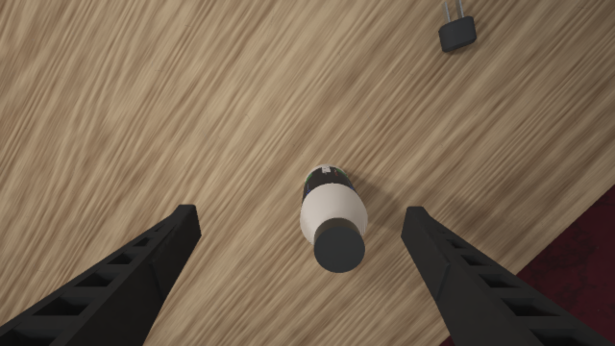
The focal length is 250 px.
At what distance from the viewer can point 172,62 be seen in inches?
10.32

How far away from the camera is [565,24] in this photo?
24.6 cm

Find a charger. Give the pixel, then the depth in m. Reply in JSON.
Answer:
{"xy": [456, 30], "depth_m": 0.233}

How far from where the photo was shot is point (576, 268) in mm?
462

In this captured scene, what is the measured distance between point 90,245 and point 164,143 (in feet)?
0.538

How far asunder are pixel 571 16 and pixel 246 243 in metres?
0.408

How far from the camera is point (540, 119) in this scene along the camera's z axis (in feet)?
0.872

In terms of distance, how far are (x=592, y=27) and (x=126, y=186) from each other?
513 mm

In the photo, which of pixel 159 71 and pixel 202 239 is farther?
pixel 202 239

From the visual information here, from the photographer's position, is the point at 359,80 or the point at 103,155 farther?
the point at 103,155

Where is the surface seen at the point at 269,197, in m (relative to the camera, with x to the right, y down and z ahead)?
(-0.044, 0.028, 0.291)

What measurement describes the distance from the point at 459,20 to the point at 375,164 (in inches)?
6.03

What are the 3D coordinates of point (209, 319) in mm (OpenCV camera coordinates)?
(-128, 190, 329)

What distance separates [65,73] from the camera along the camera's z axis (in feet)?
0.875

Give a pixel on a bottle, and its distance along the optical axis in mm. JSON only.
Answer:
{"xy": [334, 214], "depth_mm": 164}

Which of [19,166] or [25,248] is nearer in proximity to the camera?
[19,166]

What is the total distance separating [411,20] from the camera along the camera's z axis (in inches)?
9.79

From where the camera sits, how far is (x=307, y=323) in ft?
1.072

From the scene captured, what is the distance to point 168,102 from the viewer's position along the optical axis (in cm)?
27.1
